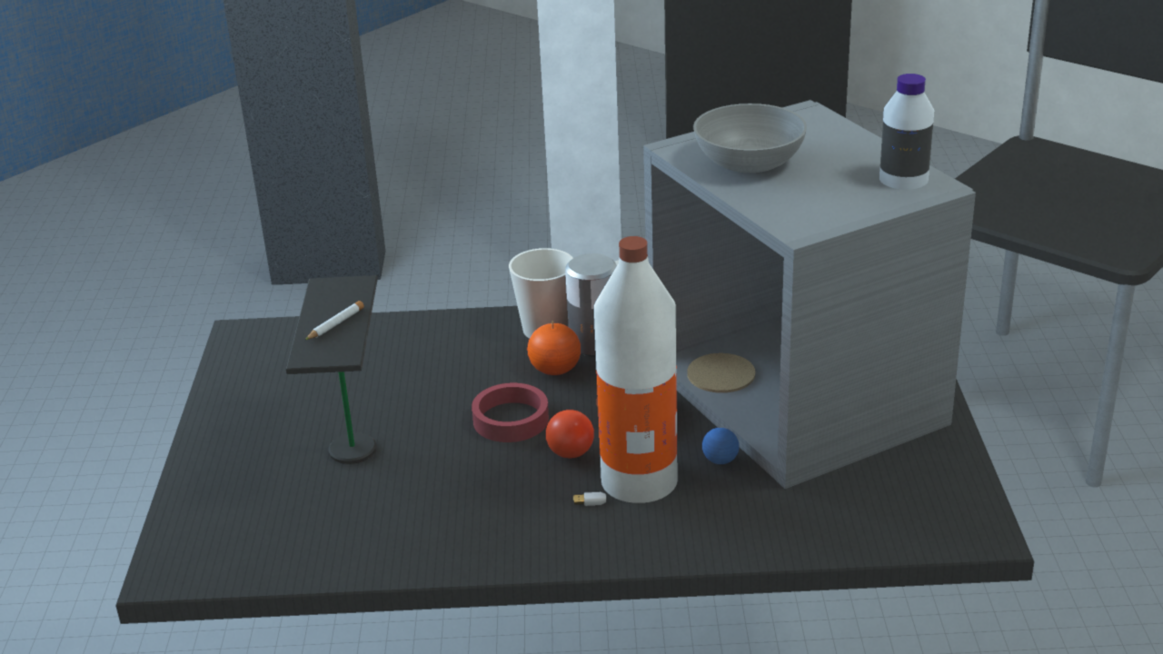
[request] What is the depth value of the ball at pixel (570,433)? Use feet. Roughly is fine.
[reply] approximately 6 feet
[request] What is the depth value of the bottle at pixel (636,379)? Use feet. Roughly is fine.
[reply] approximately 5 feet
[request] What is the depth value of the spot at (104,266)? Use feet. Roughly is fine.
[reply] approximately 12 feet
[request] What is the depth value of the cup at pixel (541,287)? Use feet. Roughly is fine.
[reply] approximately 6 feet
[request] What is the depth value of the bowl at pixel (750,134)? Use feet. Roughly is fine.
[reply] approximately 6 feet
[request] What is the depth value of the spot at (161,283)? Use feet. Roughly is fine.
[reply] approximately 12 feet
